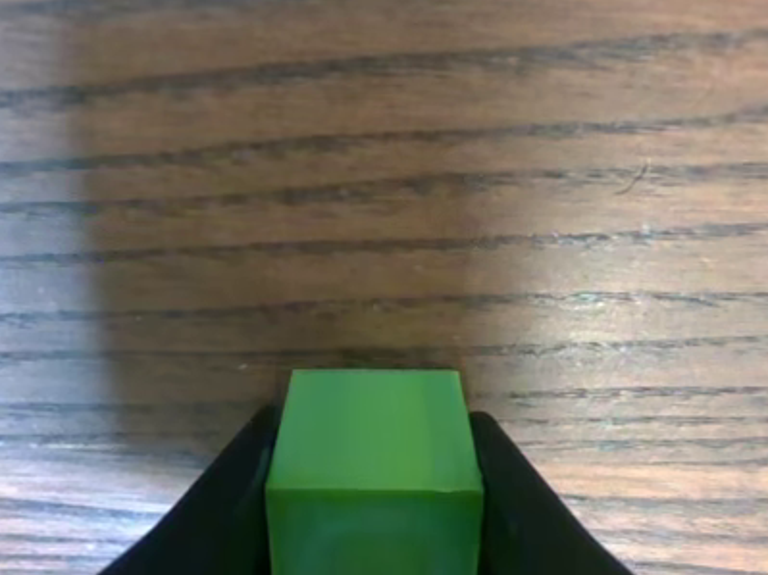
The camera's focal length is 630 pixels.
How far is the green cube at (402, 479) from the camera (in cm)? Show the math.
Actual size ≈ 2.6 cm
Edges: (268, 479), (480, 479)
Apparent size = 480 - 268 = 212 px
Distance from the camera = focal length × actual size / apparent size = 630 × 2.6 / 212 = 7.7 cm
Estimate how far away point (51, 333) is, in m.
0.100
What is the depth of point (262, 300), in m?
0.098
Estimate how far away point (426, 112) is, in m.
0.090
